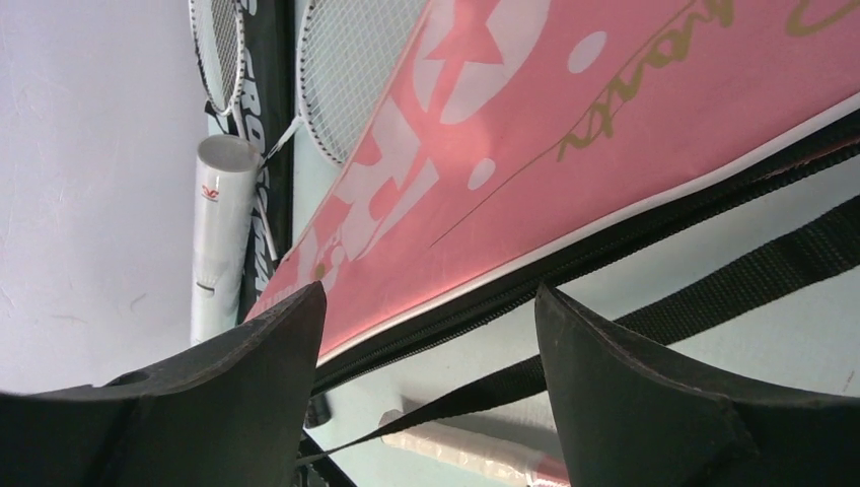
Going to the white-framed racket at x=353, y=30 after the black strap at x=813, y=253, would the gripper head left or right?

Left.

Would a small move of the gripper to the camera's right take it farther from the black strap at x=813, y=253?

No.

